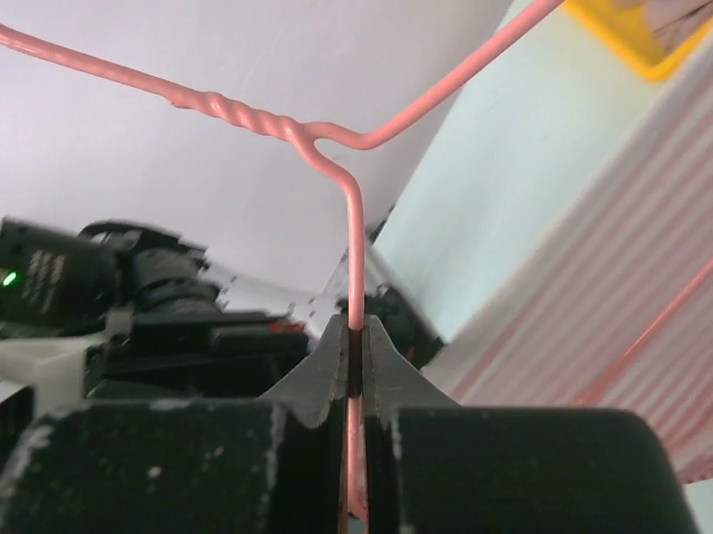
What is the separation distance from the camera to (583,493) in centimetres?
3.0

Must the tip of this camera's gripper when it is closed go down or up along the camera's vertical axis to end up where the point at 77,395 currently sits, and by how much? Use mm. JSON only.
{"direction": "down", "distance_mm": 39}

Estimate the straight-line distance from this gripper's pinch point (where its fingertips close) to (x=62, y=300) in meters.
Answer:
0.181

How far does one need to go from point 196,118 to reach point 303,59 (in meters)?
0.205

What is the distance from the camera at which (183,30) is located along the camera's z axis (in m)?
0.653

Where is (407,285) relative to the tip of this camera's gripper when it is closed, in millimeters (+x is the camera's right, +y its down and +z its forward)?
(81, 10, 613)

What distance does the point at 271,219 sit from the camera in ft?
2.805

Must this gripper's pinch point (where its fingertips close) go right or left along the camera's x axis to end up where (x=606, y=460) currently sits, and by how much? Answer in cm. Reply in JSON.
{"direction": "right", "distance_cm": 1.9}

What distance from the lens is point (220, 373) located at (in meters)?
0.209

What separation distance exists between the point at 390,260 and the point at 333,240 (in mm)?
158

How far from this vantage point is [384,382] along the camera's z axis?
8.5cm

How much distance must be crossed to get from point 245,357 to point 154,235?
0.531ft

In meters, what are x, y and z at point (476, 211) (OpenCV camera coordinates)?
(0.175, -0.089, 0.665)

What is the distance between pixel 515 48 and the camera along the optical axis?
691 mm

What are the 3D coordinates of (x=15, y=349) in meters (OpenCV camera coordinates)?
(-0.147, 0.034, 0.183)

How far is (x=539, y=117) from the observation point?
607mm

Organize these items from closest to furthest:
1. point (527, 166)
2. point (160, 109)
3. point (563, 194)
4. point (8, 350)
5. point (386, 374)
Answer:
point (386, 374)
point (8, 350)
point (563, 194)
point (527, 166)
point (160, 109)

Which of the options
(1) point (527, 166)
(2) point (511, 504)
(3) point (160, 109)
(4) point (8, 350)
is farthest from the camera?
(3) point (160, 109)

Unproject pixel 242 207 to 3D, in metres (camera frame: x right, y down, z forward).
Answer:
(-0.226, -0.118, 0.824)

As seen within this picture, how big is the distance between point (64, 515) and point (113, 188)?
82.5 cm

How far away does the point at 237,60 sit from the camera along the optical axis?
698 millimetres

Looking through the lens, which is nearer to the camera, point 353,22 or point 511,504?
point 511,504

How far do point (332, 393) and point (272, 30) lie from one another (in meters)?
0.748

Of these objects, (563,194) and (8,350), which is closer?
(8,350)

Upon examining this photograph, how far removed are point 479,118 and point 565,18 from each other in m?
0.178

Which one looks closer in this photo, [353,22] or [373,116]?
[353,22]

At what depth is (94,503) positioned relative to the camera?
0.097 feet
